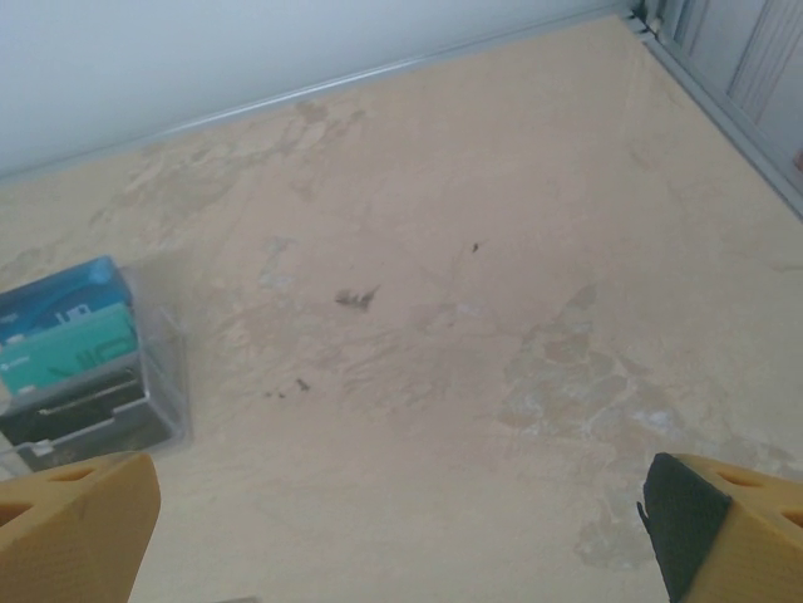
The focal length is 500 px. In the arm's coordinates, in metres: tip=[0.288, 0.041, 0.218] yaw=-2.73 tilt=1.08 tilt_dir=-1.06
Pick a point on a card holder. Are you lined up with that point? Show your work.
Card holder: pixel (95, 421)
Spot straight below the gripper: (473, 581)
Offset right in the picture ≈ -0.228 m
Offset up in the picture ≈ 0.085 m
Picture right, in the arm's axes = (cos(yaw), sin(yaw)) = (cos(-2.73), sin(-2.73)) = (-0.916, -0.400)
Picture up, in the arm's axes = (-sin(yaw), cos(yaw)) = (0.400, -0.916)
Move = offset right × picture right + offset up × picture up = -0.228 × (-0.916, -0.400) + 0.085 × (0.400, -0.916) = (0.243, 0.013) m
New position = tip + move = (0.288, 0.041) + (0.243, 0.013) = (0.531, 0.054) m
Length of the move = √(0.243² + 0.013²) = 0.243 m
Lined up (within 0.02 m)? 0.243 ≥ 0.02, so no
